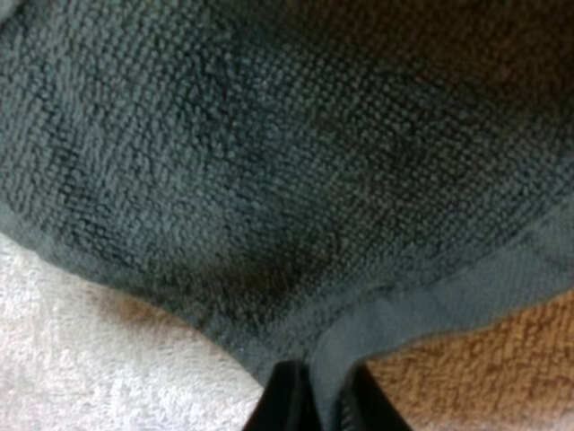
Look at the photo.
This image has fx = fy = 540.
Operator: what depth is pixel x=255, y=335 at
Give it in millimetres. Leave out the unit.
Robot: 146
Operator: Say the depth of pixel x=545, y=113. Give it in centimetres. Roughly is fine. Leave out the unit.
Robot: 11
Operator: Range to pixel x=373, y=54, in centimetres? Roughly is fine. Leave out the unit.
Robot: 11
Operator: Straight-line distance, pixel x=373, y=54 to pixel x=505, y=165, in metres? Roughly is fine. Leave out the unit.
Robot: 0.04
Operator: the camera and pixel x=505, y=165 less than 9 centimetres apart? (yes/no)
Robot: no
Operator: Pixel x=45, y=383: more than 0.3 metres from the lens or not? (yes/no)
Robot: no
